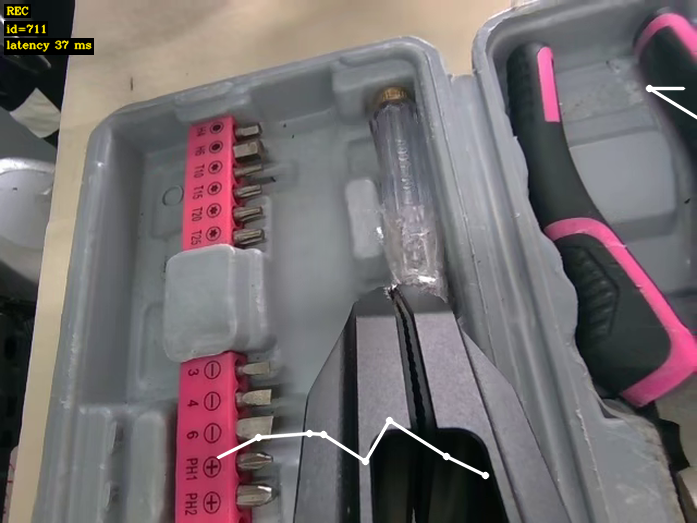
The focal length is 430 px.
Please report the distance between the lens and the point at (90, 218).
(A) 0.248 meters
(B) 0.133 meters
(B) 0.133 meters
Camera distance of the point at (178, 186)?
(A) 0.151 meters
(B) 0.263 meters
(A) 0.151 meters
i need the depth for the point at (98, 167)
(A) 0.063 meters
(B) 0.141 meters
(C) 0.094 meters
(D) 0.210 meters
(B) 0.141 meters
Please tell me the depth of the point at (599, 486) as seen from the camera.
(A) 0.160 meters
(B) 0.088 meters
(B) 0.088 meters
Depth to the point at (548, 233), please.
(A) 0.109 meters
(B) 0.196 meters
(A) 0.109 meters
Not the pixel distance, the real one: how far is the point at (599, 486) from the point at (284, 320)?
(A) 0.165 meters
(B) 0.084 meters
(B) 0.084 meters
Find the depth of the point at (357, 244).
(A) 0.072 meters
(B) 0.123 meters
(B) 0.123 meters
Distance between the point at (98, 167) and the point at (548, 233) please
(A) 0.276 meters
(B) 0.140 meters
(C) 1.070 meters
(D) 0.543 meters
(B) 0.140 meters
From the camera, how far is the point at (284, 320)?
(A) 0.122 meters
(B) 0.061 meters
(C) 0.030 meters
(A) 0.122 meters
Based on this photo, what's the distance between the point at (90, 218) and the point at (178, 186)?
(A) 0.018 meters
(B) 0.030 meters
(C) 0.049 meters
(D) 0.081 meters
(B) 0.030 meters
